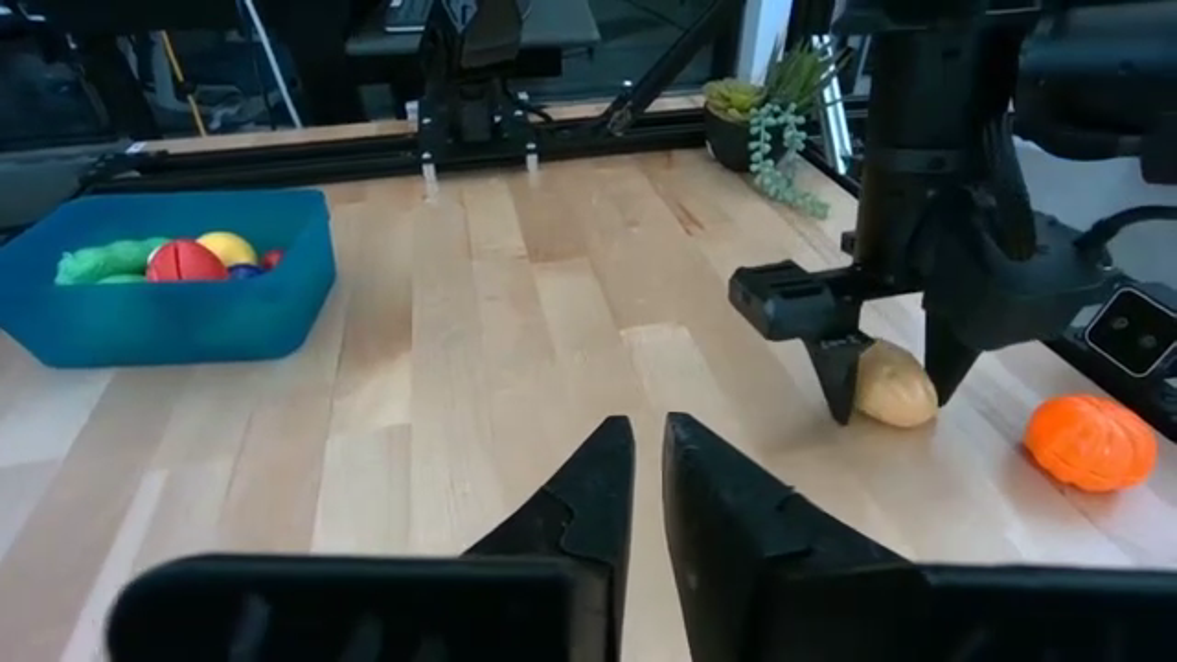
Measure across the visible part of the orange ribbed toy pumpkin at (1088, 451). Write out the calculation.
Actual size ≈ 4.7 cm
Edges: (1077, 487), (1106, 399)
Size in the image = √((1106 - 1077)² + (487 - 399)²) = 93 px
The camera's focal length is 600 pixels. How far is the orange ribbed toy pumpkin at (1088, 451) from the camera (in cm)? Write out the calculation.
Depth = focal length × actual size / size in the image = 600 × 4.7 / 93 = 30.3 cm
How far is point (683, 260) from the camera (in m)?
0.484
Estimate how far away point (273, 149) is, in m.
0.631
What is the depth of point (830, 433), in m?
0.338
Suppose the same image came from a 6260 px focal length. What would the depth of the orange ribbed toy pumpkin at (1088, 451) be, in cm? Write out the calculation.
Depth = focal length × actual size / size in the image = 6260 × 4.7 / 93 = 316.4 cm
